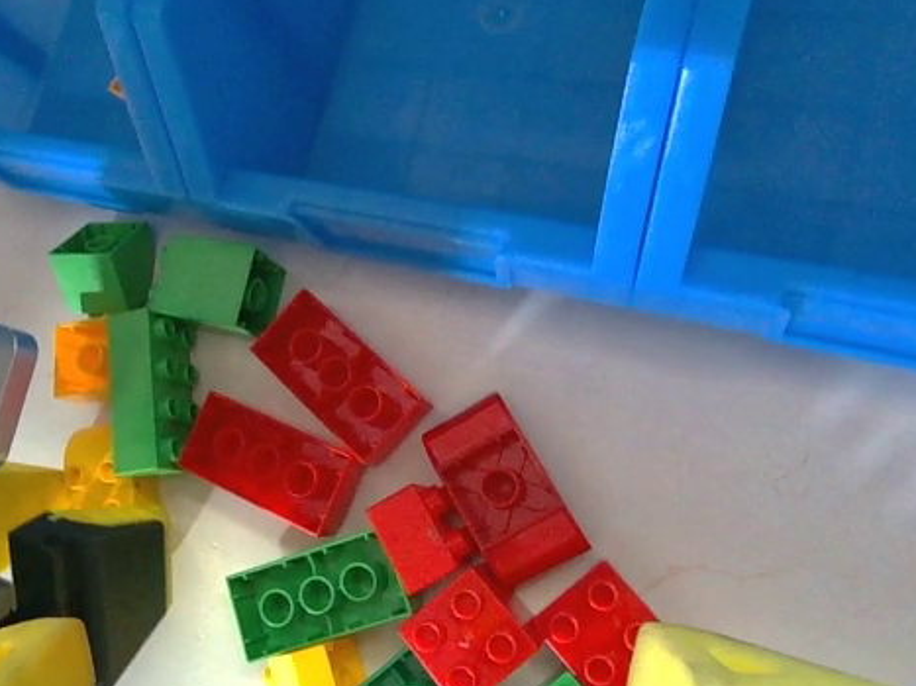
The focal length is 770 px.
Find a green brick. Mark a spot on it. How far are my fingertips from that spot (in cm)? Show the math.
Where the fingertips would meet: pixel (362, 659), depth ≈ 9.4 cm
Green brick: pixel (316, 594), depth ≈ 27.5 cm
Ahead = object depth - fingertip depth = 27.5 - 9.4 = 18.1 cm
Right of the fingertips ≈ -1.4 cm
Down from the fingertips ≈ 4.1 cm
Straight-line distance = √(ahead² + right² + down²) = √(18.1² + (-1.4)² + 4.1²) = 18.6 cm
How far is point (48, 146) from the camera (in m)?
0.296
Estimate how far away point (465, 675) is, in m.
0.232
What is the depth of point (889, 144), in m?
0.255
